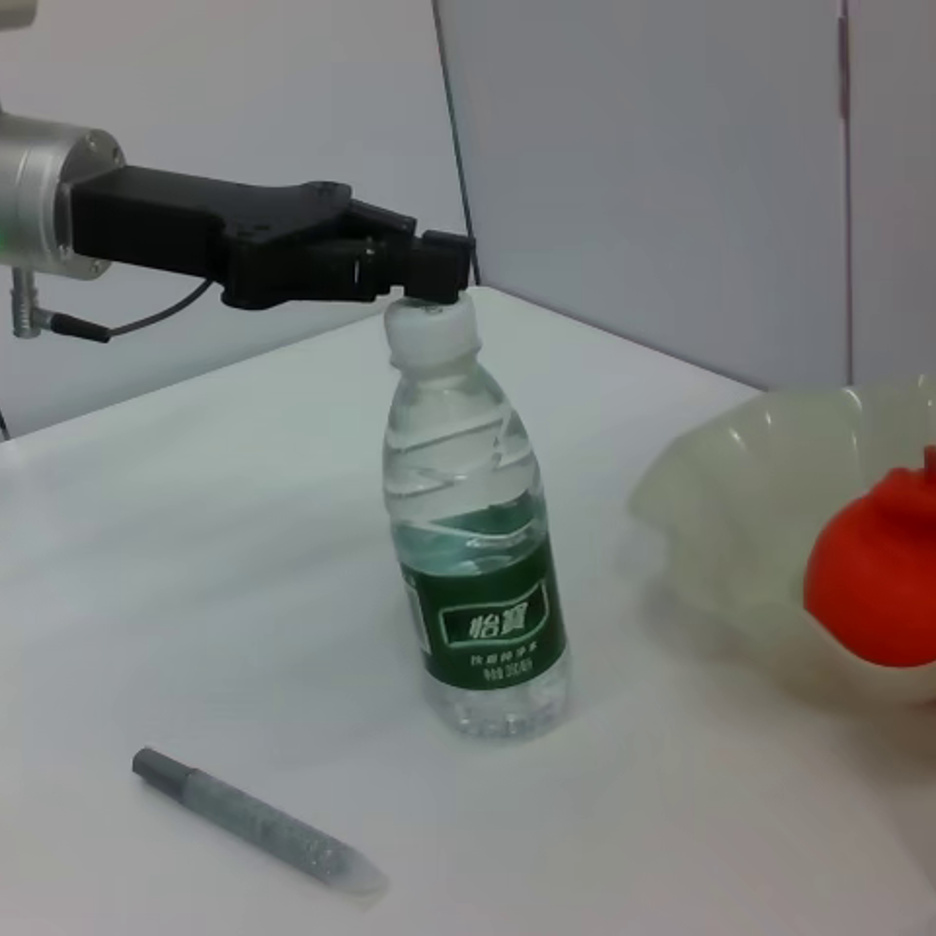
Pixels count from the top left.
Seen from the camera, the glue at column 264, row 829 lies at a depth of 0.437 m.
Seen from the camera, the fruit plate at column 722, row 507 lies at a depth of 0.537 m.
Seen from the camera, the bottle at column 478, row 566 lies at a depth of 0.433 m.
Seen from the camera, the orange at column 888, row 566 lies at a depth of 0.441 m.
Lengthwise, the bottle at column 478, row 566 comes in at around 0.176 m.
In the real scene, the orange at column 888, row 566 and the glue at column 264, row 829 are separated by 0.250 m, point to point.
